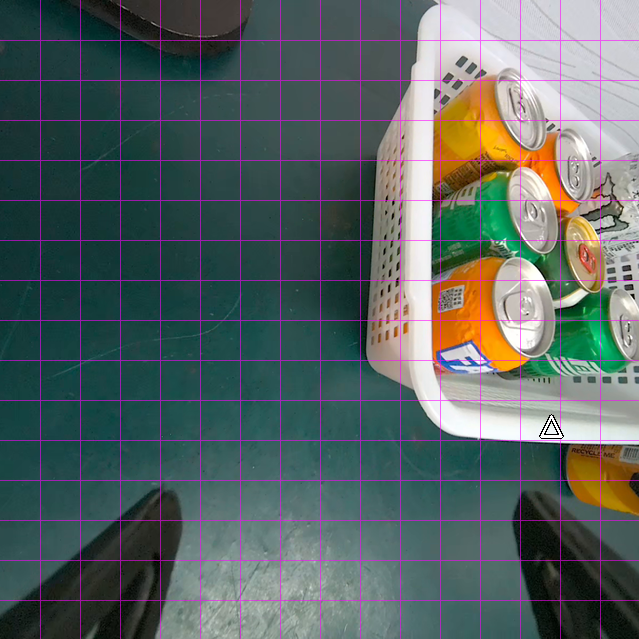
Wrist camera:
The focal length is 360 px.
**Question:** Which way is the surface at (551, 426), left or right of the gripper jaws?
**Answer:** right

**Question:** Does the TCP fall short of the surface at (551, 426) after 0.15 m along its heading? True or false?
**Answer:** false

